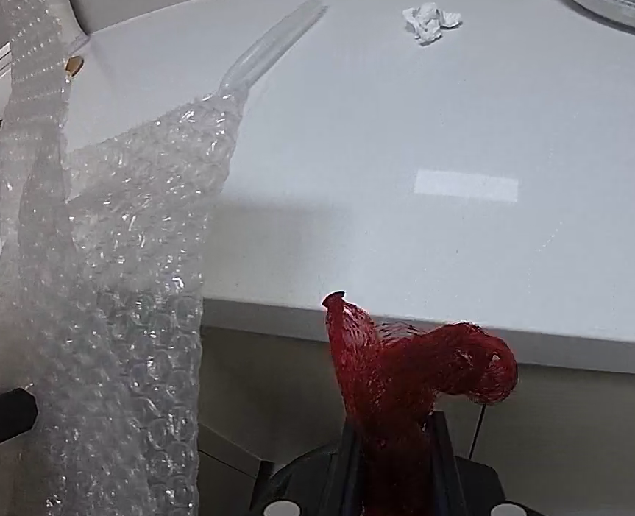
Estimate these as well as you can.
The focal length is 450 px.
**point (380, 88) or point (605, 223) nearer to camera
1: point (605, 223)
2: point (380, 88)**
1

**Need to know the nearer one: point (465, 95) or point (57, 417).
1: point (465, 95)
2: point (57, 417)**
2

**Work out how far point (380, 88) is from point (465, 95).
1: 13.1 cm
2: 6.6 cm**
2

**Quick one: depth of point (597, 118)?
1: 13.3 cm
2: 6.4 cm
3: 27.6 cm
4: 3.1 cm**
3

